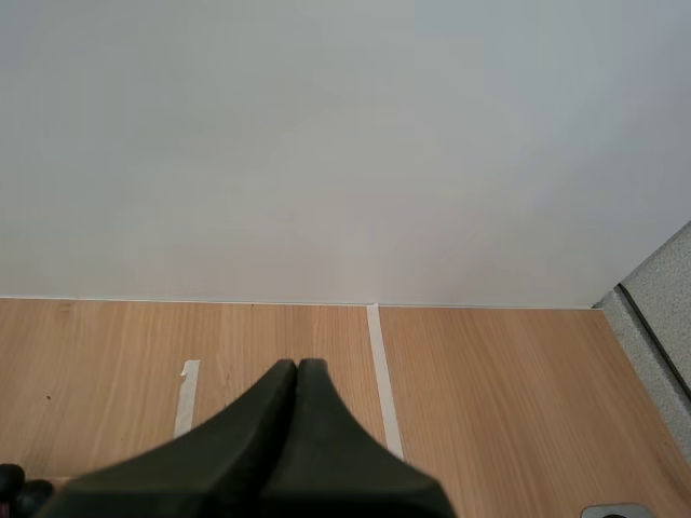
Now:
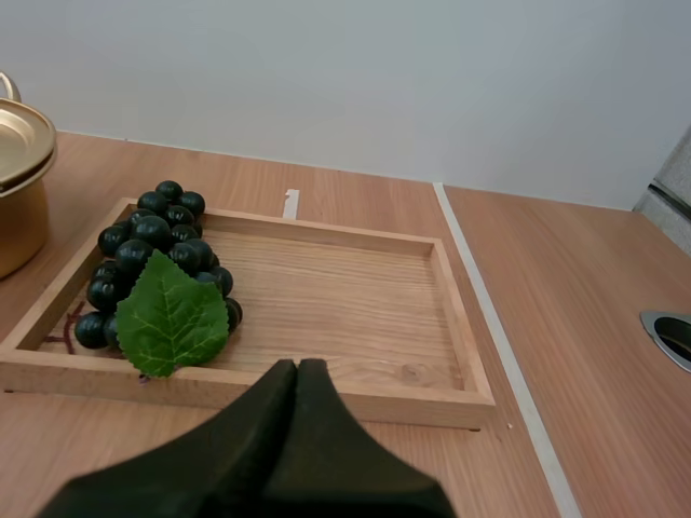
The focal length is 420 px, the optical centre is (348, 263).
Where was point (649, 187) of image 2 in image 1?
[616, 286]
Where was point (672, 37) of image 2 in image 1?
[654, 171]
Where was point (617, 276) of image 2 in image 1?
[563, 445]
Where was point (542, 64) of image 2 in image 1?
[495, 202]
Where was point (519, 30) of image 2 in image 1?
[466, 174]
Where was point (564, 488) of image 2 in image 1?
out of view
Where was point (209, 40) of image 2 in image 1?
[43, 203]
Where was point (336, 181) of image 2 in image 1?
[247, 329]
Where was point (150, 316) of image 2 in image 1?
out of view
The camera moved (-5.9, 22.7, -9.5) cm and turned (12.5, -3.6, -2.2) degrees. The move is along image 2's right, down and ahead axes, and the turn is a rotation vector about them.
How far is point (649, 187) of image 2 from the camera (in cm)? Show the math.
In image 1: (616, 286)
Lens distortion: small
Corrected for the turn = (616, 286) rotated by (-12.5, 3.6, 2.2) degrees = (664, 396)
Shift in y = 396 - 187 = 209 px
Pixels from centre = 396 - 263 = 133 px
Depth = (focal length * move down - pixels from centre * move ahead) / shift = (420 * 22.7 - 133 * (-9.5)) / 209 = (9534 - (-1263.5)) / 209 = 10797.5 / 209 = 51.7 cm
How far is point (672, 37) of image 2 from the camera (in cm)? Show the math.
In image 1: (654, 171)
Lens distortion: small
Corrected for the turn = (654, 171) rotated by (-12.5, 3.6, 2.2) degrees = (691, 274)
Shift in y = 274 - 37 = 237 px
Pixels from centre = 274 - 263 = 11 px
Depth = (focal length * move down - pixels from centre * move ahead) / shift = (420 * 22.7 - 11 * (-9.5)) / 237 = (9534 - (-104.5)) / 237 = 9638.5 / 237 = 40.7 cm
